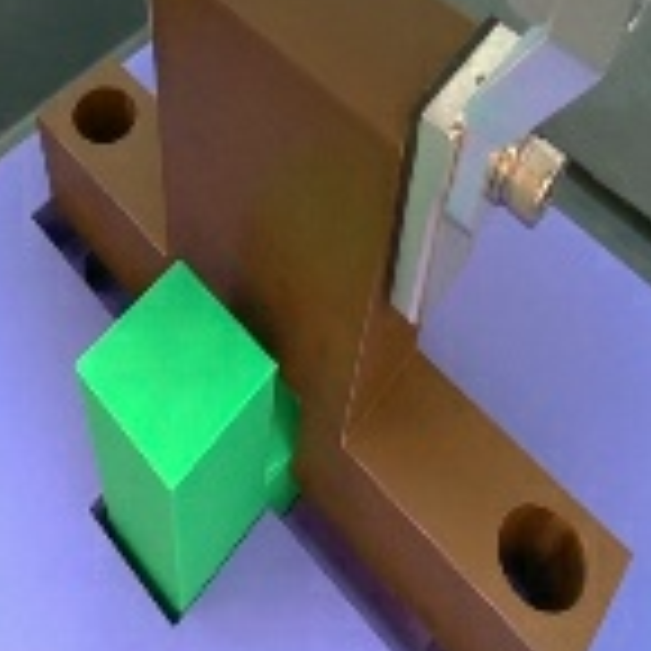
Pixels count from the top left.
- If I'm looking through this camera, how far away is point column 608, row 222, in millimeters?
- Its depth is about 330 mm.
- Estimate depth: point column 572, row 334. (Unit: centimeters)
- It's roughly 22.8 cm from the lens.
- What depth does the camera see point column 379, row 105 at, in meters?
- Roughly 0.109 m from the viewpoint.
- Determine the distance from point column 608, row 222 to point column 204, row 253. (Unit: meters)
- Best guess: 0.230 m.
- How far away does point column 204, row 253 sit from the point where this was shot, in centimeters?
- Maybe 16.4 cm.
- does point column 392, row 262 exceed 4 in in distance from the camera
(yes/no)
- Yes
